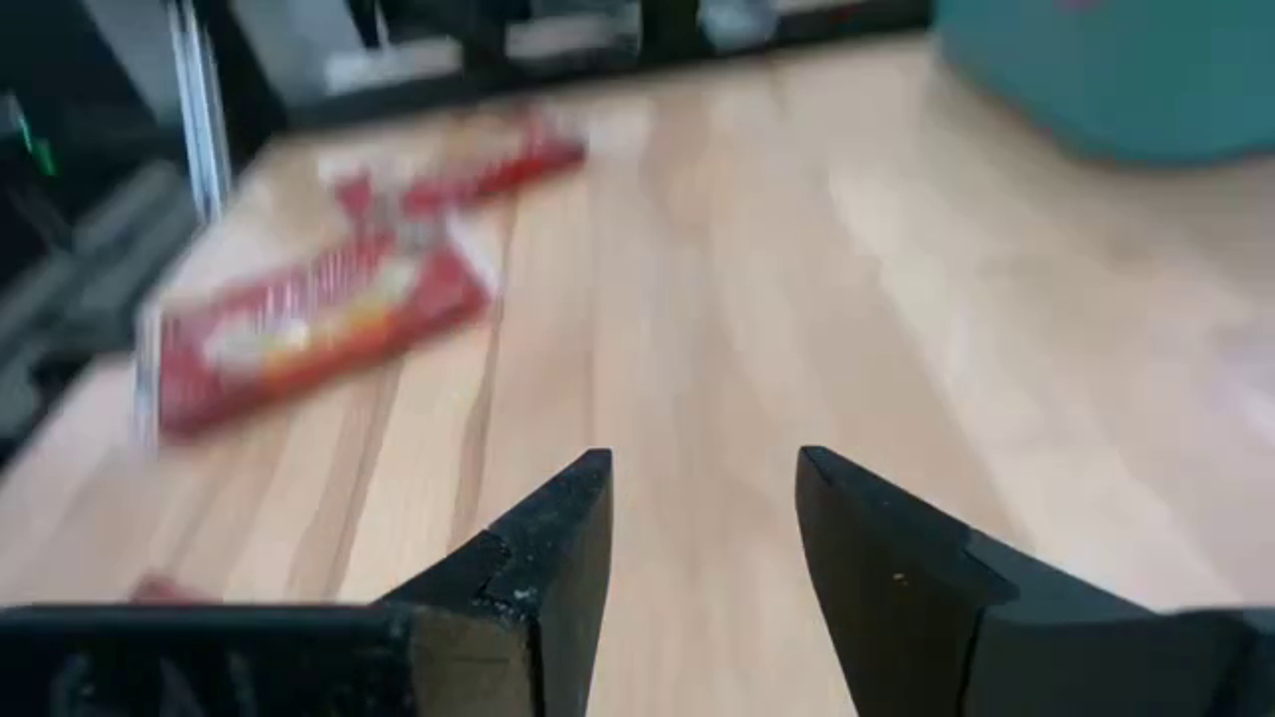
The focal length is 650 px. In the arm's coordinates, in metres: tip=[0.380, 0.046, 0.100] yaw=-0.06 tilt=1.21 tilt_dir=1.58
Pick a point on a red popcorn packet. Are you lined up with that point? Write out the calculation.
Red popcorn packet: at (329, 315)
Going straight down, the gripper lands at: (744, 713)
Gap right in the image ~ -0.188 m
Gap up in the image ~ 0.192 m
Image right, in the arm's axes = (cos(yaw), sin(yaw)) = (cos(-0.06), sin(-0.06)) = (0.998, -0.060)
Image up, in the arm's axes = (-sin(yaw), cos(yaw)) = (0.060, 0.998)
Move = gap right * image right + gap up * image up = -0.188 * (0.998, -0.060) + 0.192 * (0.060, 0.998) = (-0.176, 0.203) m
Target = tip + move = (0.380, 0.046) + (-0.176, 0.203) = (0.204, 0.249) m
Distance to move = sqrt((-0.176)**2 + 0.203**2) = 0.269 m
Lined up (within 0.02 m)? 0.269 >= 0.02, so no
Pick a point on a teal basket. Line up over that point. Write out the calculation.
Teal basket: at (1140, 76)
Going straight down, the gripper lands at: (744, 713)
Gap right in the image ~ 0.231 m
Gap up in the image ~ 0.261 m
Image right, in the arm's axes = (cos(yaw), sin(yaw)) = (cos(-0.06), sin(-0.06)) = (0.998, -0.060)
Image up, in the arm's axes = (-sin(yaw), cos(yaw)) = (0.060, 0.998)
Move = gap right * image right + gap up * image up = 0.231 * (0.998, -0.060) + 0.261 * (0.060, 0.998) = (0.246, 0.247) m
Target = tip + move = (0.380, 0.046) + (0.246, 0.247) = (0.626, 0.293) m
Distance to move = sqrt(0.246**2 + 0.247**2) = 0.349 m
Lined up to begin with (within 0.02 m)? 0.349 >= 0.02, so no
